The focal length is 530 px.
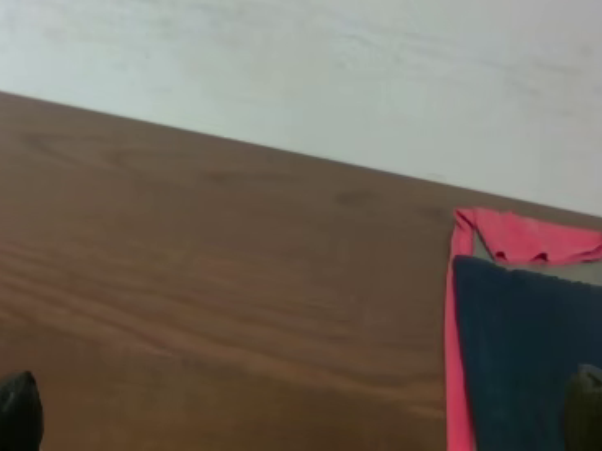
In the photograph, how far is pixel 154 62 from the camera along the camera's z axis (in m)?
0.58

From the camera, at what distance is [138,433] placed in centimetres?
27.4

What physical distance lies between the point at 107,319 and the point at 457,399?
0.738 ft

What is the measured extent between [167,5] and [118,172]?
7.40 inches

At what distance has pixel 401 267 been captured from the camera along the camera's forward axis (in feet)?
1.46

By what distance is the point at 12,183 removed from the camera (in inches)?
18.01

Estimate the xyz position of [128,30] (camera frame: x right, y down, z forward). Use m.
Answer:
(-0.187, -0.212, 0.569)

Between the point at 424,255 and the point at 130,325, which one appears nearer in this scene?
the point at 130,325

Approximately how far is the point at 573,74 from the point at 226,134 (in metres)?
0.37

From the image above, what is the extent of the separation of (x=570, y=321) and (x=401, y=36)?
31.1 centimetres

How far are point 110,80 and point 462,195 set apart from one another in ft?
1.36

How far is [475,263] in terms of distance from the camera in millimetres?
436

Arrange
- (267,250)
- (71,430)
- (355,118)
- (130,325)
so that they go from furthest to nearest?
(355,118) > (267,250) > (130,325) > (71,430)

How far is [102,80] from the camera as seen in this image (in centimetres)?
60.2

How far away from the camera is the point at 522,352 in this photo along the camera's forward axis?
0.36 m

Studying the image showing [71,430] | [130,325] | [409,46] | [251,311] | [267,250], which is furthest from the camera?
[409,46]

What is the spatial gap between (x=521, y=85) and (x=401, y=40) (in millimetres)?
130

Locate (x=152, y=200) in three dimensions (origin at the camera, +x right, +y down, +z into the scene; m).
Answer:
(-0.132, -0.023, 0.472)

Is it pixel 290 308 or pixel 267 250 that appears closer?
pixel 290 308

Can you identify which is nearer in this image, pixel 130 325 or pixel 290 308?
pixel 130 325

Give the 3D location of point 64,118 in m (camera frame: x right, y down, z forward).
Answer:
(-0.265, -0.120, 0.589)

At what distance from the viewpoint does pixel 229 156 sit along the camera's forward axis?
575 mm

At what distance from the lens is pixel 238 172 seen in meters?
0.55
